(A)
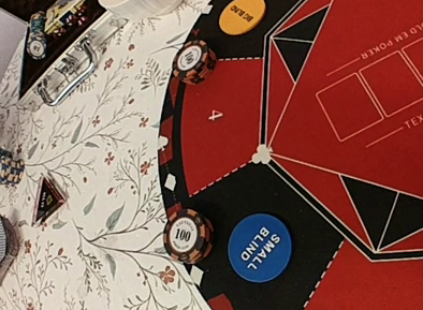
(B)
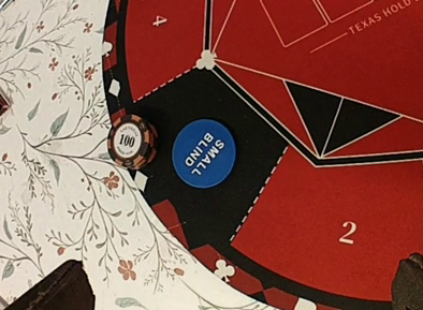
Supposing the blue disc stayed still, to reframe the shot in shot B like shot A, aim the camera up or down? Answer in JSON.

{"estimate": "up"}

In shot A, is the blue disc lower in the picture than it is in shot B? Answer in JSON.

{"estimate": "yes"}

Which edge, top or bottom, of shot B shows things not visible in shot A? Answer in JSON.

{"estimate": "bottom"}

